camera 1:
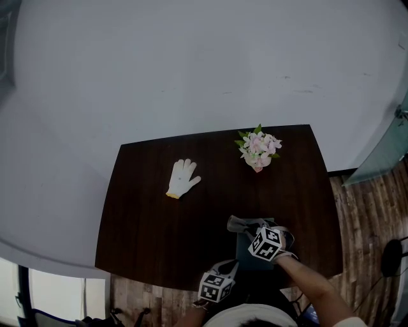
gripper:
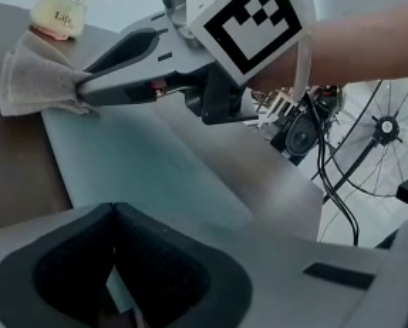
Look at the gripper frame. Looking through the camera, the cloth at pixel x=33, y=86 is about 0.13 meters away.
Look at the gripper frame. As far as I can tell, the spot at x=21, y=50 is 0.11 meters from the camera.
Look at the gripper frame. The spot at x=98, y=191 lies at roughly 0.14 meters from the camera.
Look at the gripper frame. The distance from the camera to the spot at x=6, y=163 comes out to 0.11 meters.
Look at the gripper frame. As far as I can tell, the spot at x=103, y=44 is 0.44 meters from the camera.
